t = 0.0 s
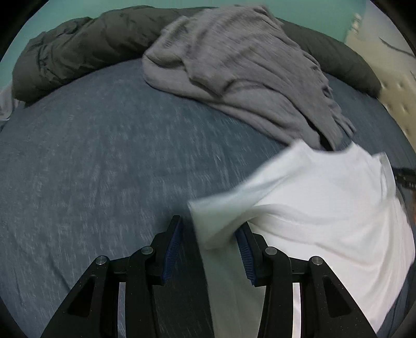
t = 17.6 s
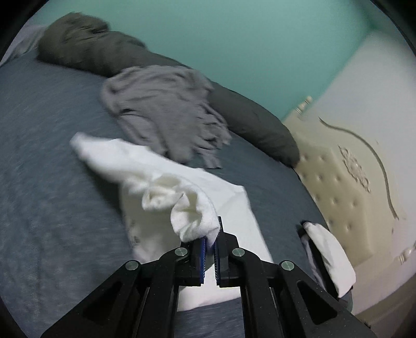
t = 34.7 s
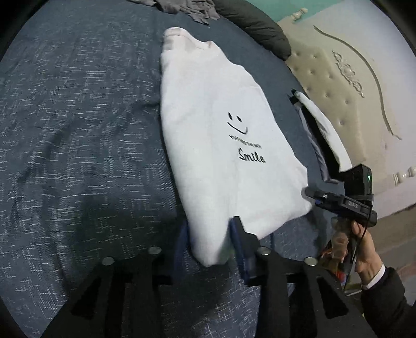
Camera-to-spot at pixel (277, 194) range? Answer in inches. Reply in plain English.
Close to 8.1 in.

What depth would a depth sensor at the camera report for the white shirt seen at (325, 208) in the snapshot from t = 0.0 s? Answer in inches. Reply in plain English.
5.9 in.

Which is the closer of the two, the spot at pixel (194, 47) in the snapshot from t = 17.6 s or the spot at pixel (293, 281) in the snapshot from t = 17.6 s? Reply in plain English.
Looks like the spot at pixel (293, 281) in the snapshot from t = 17.6 s.

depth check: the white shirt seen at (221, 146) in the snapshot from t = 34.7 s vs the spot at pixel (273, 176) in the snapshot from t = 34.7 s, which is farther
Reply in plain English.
The farther one is the spot at pixel (273, 176) in the snapshot from t = 34.7 s.

